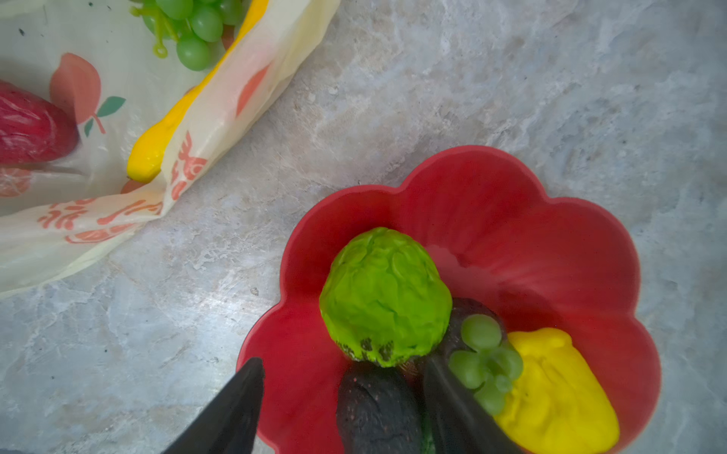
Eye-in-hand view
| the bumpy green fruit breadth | 0.068 m |
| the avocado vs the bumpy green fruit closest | The bumpy green fruit |
